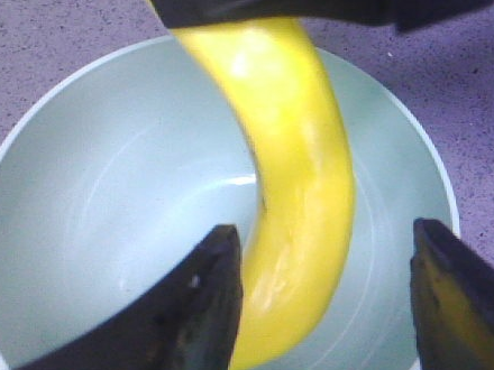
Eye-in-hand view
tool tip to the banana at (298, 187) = 2 in
